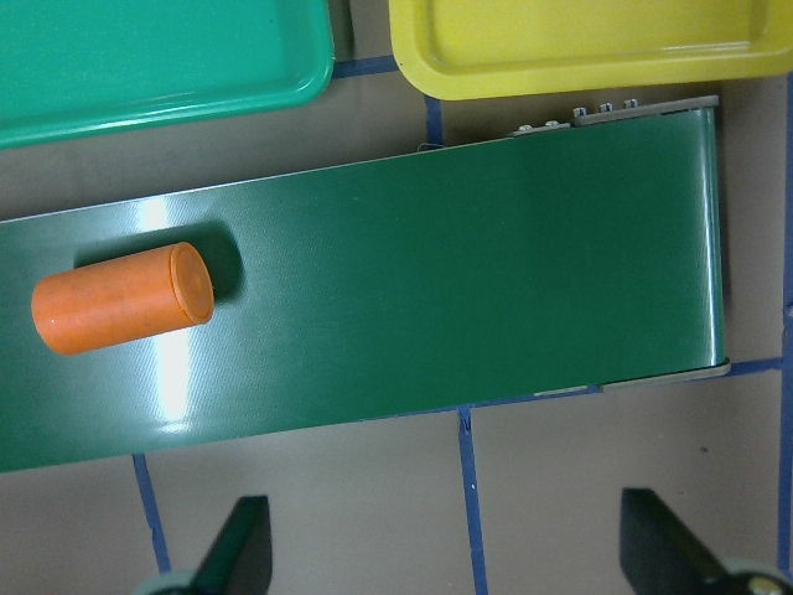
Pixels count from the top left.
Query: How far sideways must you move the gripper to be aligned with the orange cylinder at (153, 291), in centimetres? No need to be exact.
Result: It's 14 cm to the left.
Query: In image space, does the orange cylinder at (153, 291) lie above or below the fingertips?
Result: The orange cylinder at (153, 291) appears above the fingertips in the photo.
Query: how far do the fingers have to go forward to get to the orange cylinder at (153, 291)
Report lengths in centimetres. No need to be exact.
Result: 15 cm in the pointing direction.
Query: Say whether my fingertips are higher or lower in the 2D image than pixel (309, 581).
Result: The fingertips are higher in the 2D image.
